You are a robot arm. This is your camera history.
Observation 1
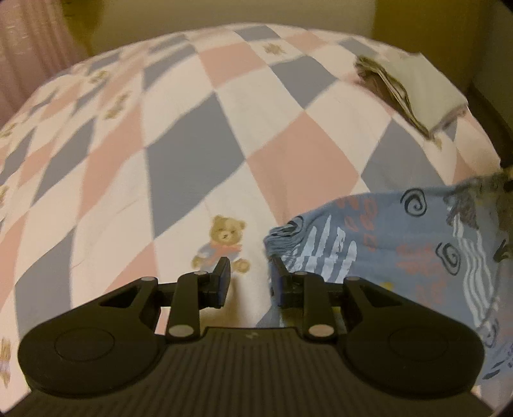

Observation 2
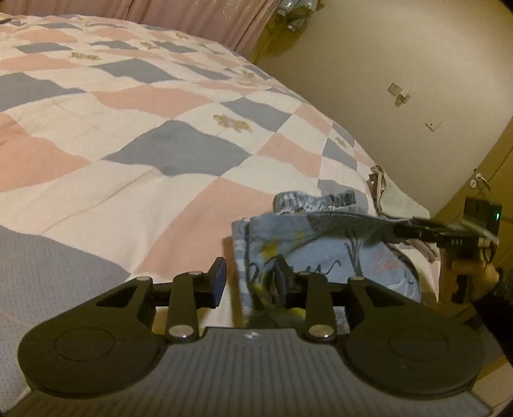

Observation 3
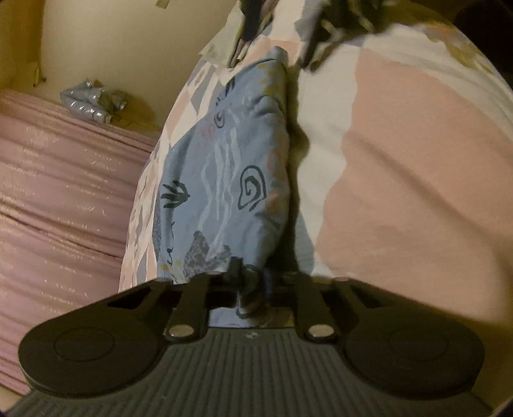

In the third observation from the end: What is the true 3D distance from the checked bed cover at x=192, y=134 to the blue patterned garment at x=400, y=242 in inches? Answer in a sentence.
The 3D distance between the checked bed cover at x=192, y=134 and the blue patterned garment at x=400, y=242 comes to 10.4 in.
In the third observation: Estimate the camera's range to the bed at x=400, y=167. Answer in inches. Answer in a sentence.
Along the camera's viewing axis, the bed at x=400, y=167 is 3.3 in out.
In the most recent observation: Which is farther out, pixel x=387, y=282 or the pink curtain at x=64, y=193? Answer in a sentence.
Of pixel x=387, y=282 and the pink curtain at x=64, y=193, the camera is farther from the pink curtain at x=64, y=193.
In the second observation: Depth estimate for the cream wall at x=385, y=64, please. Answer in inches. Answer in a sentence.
The distance between the lens and the cream wall at x=385, y=64 is 52.9 in.
